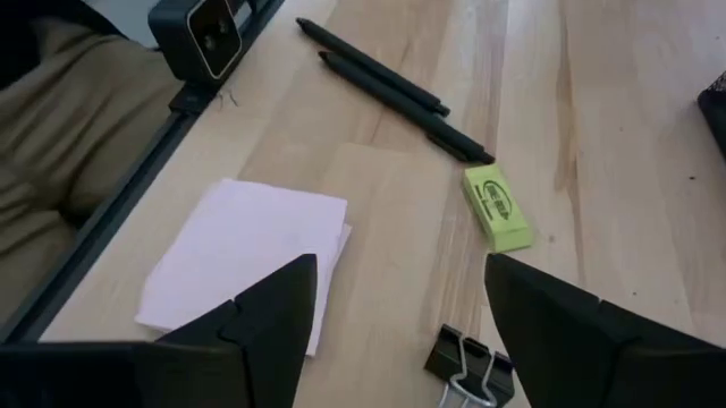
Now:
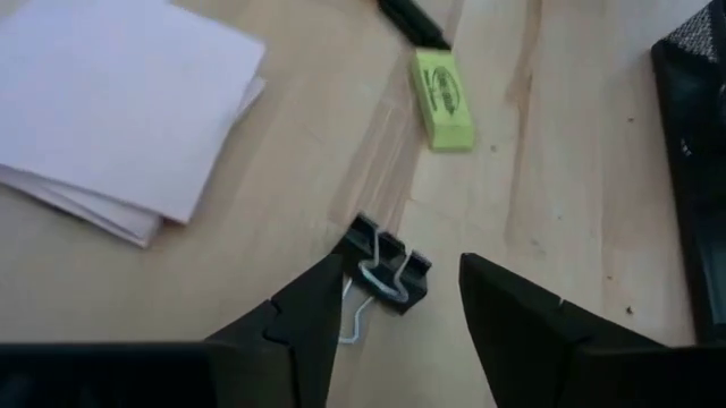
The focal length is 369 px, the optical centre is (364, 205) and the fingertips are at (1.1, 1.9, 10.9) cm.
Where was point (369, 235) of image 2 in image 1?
[455, 343]
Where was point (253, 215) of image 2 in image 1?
[360, 340]
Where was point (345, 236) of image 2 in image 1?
[435, 348]
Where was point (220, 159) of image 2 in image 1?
[330, 297]
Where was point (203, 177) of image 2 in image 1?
[321, 317]
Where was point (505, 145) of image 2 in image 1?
[563, 233]
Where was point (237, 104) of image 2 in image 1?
[335, 250]
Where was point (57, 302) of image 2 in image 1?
out of view
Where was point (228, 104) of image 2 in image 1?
[329, 255]
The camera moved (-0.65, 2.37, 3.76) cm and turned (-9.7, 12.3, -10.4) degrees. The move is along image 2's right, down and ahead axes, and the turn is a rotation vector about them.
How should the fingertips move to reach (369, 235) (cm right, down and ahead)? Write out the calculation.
Same point in image 1: (455, 343)
Lens distortion: small
Corrected for the turn = (455, 343) rotated by (9.7, -12.3, 10.4) degrees = (353, 279)
Shift in y = 279 - 235 = 44 px
Pixels from centre = 279 - 205 = 74 px
Depth = (focal length × move down - pixels from centre × move ahead) / shift = (369 × 2.37 - 74 × 3.76) / 44 = (874.53 - 278.24) / 44 = 596.29 / 44 = 13.6 cm
Right of the camera = (x - centre x) × depth / focal length = (369 - 364) × 13.6 / 369 = 0.2 cm
Down from the camera = (y - centre y) × depth / focal length = (235 - 205) × 13.6 / 369 = 1.1 cm
Offset = (right, down, depth) - fingertips = (0.2, 1.1, 13.6) - (1.1, 1.9, 10.9) = (-0.9, -0.8, 2.7) cm
Between the fingers? no
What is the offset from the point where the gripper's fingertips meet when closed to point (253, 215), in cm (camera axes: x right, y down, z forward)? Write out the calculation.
Same point in image 1: (360, 340)
Lens distortion: small
Corrected for the turn = (360, 340) rotated by (9.7, -12.3, 10.4) degrees = (263, 266)
Shift in y = 266 - 215 = 51 px
Pixels from centre = 266 - 205 = 61 px
Depth = (focal length × move down - pixels from centre × move ahead) / shift = (369 × 2.37 - 61 × 3.76) / 51 = (874.53 - 229.36) / 51 = 645.17 / 51 = 12.7 cm
Right of the camera = (x - centre x) × depth / focal length = (253 - 364) × 12.7 / 369 = -3.8 cm
Down from the camera = (y - centre y) × depth / focal length = (215 - 205) × 12.7 / 369 = 0.3 cm
Offset = (right, down, depth) - fingertips = (-3.8, 0.3, 12.7) - (1.1, 1.9, 10.9) = (-4.9, -1.6, 1.8) cm
Between the fingers? no
